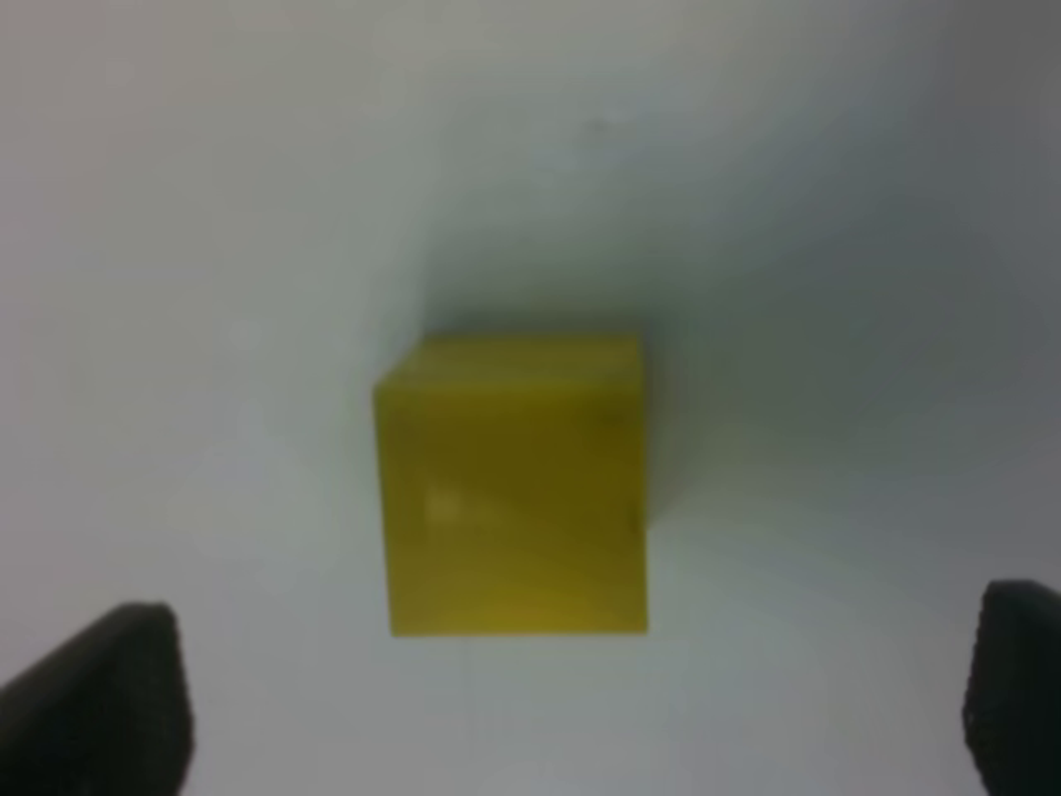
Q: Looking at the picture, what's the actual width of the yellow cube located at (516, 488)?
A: It's about 38 mm across.
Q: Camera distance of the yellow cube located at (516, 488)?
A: Looks like 143 mm.
